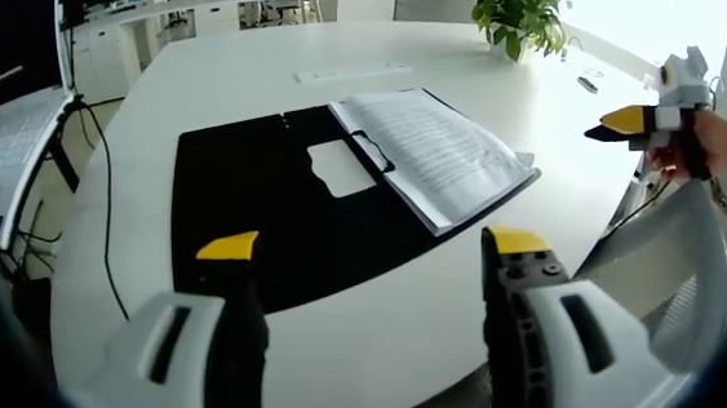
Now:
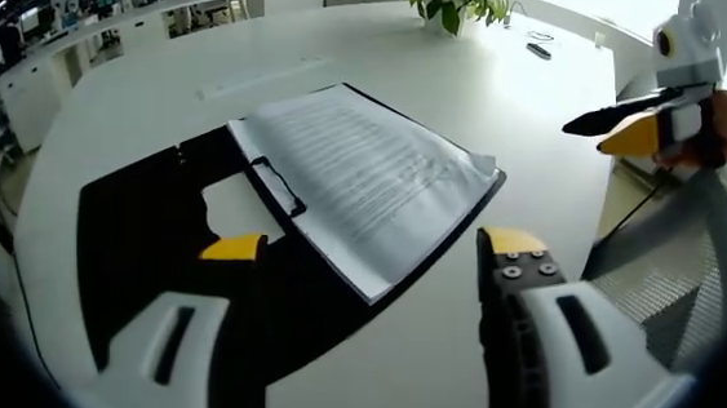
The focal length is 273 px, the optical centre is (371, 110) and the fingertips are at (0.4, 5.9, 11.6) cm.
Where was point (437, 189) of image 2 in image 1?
[490, 170]
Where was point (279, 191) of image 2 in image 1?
[374, 155]
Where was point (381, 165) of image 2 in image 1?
[451, 148]
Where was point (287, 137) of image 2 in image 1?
[380, 119]
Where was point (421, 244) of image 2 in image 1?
[476, 201]
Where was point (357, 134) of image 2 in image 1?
[434, 125]
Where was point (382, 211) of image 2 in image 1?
[451, 175]
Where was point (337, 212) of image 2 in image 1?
[419, 172]
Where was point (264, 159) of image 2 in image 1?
[361, 132]
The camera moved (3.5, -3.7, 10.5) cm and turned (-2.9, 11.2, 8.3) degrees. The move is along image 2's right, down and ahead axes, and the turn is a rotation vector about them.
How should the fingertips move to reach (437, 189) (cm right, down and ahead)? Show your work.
In image 1: (490, 170)
Lens distortion: small
Without the rotation = (490, 170) rotated by (2.9, -11.2, -8.3) degrees = (436, 140)
Disparity in y = 140 - 189 = -49 px
Pixels from centre = 140 - 110 = 30 px
Depth = (focal length · move down - pixels from centre · move ahead) / disparity = (273 · (-3.7) - 30 · 10.5) / (-49) = (-1010.1 - 315) / (-49) = -1325.1 / (-49) = 27.0 cm
Right of the camera ≈ 6.9 cm
Down from the camera ≈ 8.2 cm
Offset = (right, down, depth) - fingertips = (6.9, 8.2, 27.0) - (0.4, 5.9, 11.6) = (6.5, 2.3, 15.4) cm
Is that point where the fingertips would close? no
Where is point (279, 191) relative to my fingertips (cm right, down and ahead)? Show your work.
In image 1: (374, 155)
Lens distortion: too large to triangulate
Depth by eye ≈ 25.6 cm
Right of the camera ≈ -9.3 cm
Down from the camera ≈ 8.2 cm
Offset = (right, down, depth) - fingertips = (-9.3, 8.2, 25.6) - (0.4, 5.9, 11.6) = (-9.7, 2.3, 14.0) cm
Is that point where the fingertips would close? no
